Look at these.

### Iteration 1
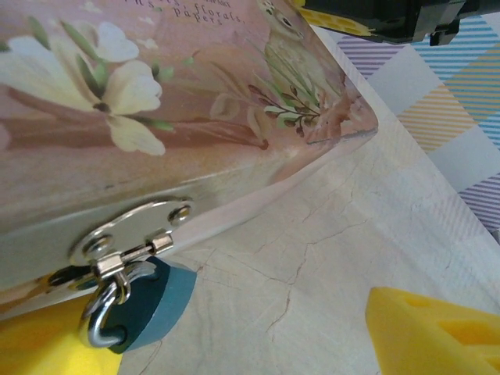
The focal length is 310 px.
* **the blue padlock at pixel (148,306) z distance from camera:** 0.076 m

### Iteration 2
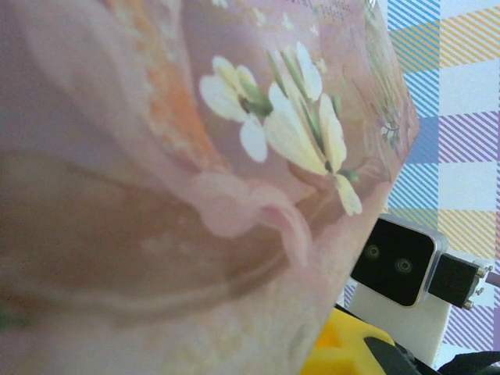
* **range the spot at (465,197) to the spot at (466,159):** 0.069 m

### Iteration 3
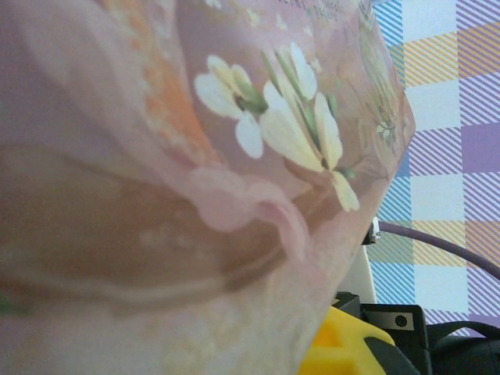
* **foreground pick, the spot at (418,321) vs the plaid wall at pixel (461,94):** the spot at (418,321)

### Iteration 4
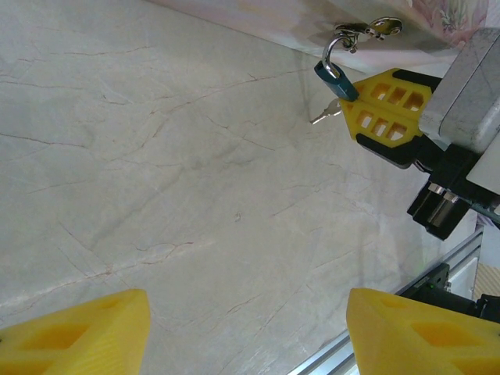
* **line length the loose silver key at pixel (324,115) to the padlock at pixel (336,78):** 0.072 m
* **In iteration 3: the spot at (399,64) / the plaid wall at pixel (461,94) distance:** 0.126 m
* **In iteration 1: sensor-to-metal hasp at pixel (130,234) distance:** 0.064 m
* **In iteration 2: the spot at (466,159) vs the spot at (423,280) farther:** the spot at (466,159)
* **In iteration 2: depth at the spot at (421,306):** 0.160 m
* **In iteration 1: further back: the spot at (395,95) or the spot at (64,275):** the spot at (395,95)
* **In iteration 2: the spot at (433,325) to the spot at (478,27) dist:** 0.608 m
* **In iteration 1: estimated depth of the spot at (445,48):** 0.492 m
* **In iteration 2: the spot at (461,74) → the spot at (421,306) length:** 0.565 m
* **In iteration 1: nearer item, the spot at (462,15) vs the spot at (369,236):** the spot at (462,15)
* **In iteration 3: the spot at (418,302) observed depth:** 0.608 m
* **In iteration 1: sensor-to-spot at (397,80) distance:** 0.544 m
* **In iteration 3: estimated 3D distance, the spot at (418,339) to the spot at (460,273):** 0.534 m
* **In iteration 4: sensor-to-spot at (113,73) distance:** 0.149 m
